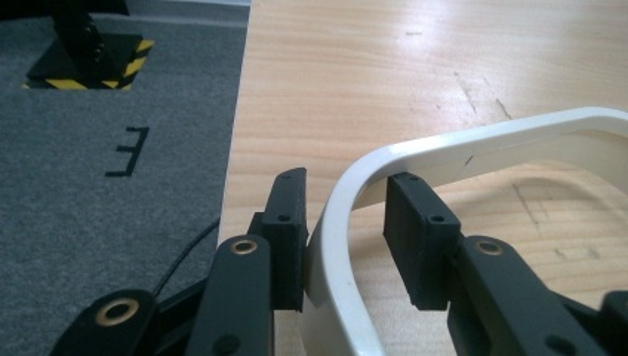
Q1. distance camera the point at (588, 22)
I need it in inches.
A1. roughly 12.1 inches

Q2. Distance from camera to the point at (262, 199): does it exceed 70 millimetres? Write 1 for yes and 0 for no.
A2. 1

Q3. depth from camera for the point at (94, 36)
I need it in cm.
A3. roughly 111.5 centimetres

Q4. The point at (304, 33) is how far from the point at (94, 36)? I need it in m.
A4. roughly 1.220 metres

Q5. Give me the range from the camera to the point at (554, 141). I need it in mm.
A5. roughly 153 millimetres

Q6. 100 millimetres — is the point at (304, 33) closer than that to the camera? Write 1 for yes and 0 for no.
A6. 0

